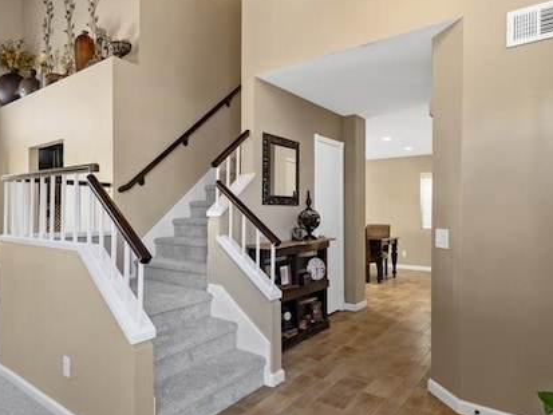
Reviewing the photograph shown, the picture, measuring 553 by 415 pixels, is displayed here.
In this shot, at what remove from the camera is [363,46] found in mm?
3241

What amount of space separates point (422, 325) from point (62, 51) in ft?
18.8

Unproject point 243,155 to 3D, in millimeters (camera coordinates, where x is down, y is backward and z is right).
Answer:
(-516, -3892, -360)

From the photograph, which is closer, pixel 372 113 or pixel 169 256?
pixel 169 256

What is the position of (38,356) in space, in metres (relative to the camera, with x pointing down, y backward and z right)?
(1.07, -2.54, -1.71)

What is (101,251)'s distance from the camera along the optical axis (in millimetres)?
2214

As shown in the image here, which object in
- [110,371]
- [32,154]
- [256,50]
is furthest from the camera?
[32,154]

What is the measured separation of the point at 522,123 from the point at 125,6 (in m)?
3.82

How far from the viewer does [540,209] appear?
8.78ft

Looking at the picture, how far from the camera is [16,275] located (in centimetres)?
273

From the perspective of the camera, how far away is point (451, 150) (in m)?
3.00

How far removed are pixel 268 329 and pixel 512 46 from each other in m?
2.55

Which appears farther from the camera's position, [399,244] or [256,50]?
[399,244]

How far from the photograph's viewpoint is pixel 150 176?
4010 mm

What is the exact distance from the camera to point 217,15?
4991mm

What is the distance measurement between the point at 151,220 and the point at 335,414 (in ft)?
8.21

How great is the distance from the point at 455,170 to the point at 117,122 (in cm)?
297

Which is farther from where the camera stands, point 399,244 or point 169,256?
point 399,244

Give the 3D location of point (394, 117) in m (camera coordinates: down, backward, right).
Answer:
(-1.35, -6.19, 1.70)

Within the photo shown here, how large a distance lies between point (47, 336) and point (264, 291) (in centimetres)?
163

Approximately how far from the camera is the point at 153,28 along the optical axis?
13.4 ft

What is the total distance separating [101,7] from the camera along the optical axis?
428 centimetres

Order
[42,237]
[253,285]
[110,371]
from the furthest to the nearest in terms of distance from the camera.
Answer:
[253,285] → [42,237] → [110,371]
